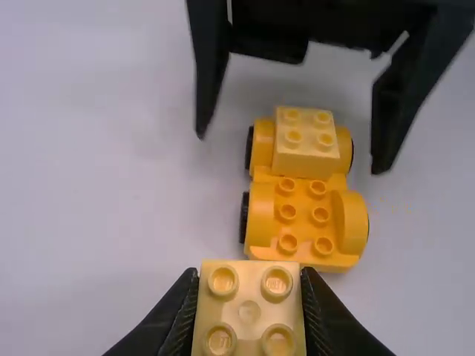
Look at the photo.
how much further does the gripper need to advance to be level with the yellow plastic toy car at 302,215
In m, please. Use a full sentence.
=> Counting only the direction the gripper points, the yellow plastic toy car at 302,215 is ahead of the jaw tips by 0.051 meters.
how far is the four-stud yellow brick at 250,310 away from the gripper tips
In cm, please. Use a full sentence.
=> The gap between the jaw tips and the four-stud yellow brick at 250,310 is about 1.0 centimeters.
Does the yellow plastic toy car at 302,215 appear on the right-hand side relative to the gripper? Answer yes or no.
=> yes
